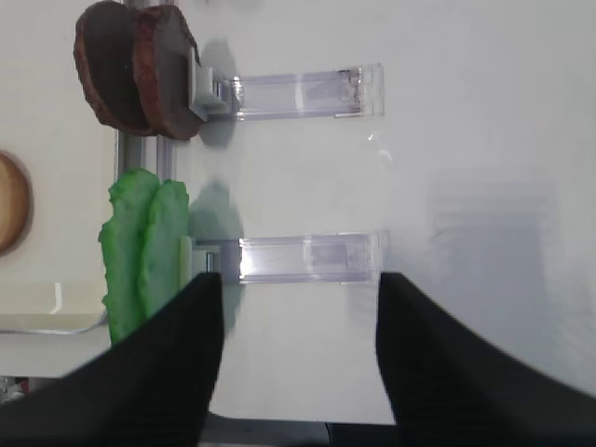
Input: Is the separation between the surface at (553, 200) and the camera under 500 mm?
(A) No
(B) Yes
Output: B
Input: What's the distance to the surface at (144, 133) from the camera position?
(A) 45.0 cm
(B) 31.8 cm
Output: B
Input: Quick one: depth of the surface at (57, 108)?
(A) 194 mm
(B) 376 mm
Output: B
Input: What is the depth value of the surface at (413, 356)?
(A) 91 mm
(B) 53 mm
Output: A
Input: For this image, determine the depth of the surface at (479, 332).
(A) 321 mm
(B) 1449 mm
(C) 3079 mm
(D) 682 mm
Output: A
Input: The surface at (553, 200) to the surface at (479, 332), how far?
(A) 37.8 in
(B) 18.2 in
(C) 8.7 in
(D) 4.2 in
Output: D
